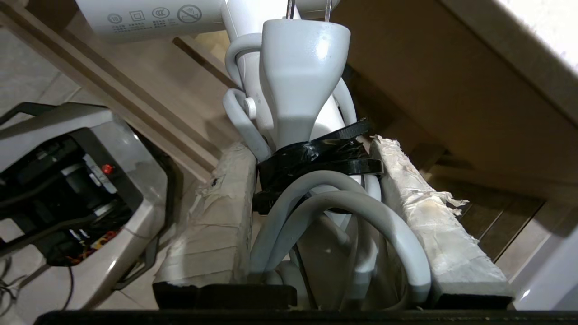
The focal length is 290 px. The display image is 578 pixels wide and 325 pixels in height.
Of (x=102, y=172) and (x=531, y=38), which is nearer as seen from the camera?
(x=531, y=38)

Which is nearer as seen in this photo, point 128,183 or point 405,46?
point 405,46

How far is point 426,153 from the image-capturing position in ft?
2.238

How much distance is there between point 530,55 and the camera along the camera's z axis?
0.775 feet

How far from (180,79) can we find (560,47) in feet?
2.379

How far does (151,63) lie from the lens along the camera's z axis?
2.401ft

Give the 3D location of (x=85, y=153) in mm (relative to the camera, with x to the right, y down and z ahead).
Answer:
(-554, -29, 772)

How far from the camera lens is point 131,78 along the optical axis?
72.7cm

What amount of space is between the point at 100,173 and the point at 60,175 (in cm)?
10.5

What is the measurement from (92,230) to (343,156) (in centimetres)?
89.1

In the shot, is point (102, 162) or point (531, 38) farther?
point (102, 162)

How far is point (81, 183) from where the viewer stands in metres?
0.767

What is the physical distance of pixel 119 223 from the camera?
792 millimetres

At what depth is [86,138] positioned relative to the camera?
2.493 feet

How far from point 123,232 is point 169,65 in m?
0.471

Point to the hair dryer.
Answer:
(302, 67)

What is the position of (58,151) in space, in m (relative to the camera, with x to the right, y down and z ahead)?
(-0.616, -0.032, 0.758)

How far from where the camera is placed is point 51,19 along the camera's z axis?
682 millimetres
